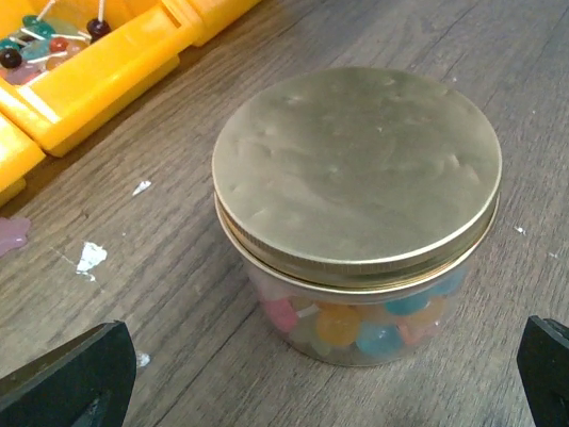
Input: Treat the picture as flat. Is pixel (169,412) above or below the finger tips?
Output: below
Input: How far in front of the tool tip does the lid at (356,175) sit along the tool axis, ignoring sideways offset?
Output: about 3 centimeters
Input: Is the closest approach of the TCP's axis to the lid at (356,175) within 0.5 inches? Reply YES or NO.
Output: NO
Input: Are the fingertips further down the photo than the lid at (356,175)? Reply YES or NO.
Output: YES
